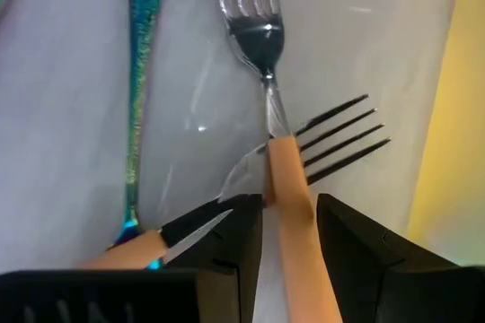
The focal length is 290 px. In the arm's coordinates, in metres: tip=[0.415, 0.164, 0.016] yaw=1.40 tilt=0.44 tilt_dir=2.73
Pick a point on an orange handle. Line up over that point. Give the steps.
Orange handle: pixel (288, 211)
Where the gripper would land: (299, 211)
Gap right in the picture: about -0.004 m
Gap up in the picture: about 0.000 m
Picture right, in the arm's axes = (cos(yaw), sin(yaw)) = (cos(1.40), sin(1.40)) = (0.170, 0.985)
Picture up, in the arm's axes = (-sin(yaw), cos(yaw)) = (-0.985, 0.170)
Move = gap right * picture right + gap up * picture up = -0.004 * (0.170, 0.985) + 0.000 * (-0.985, 0.170) = (-0.001, -0.004) m
Goal = tip + move = (0.415, 0.164) + (-0.001, -0.004) = (0.414, 0.160) m
Distance to move = sqrt((-0.001)^2 + (-0.004)^2) = 0.004 m
Lined up before the move (within 0.02 m)? 0.004 < 0.02, so yes
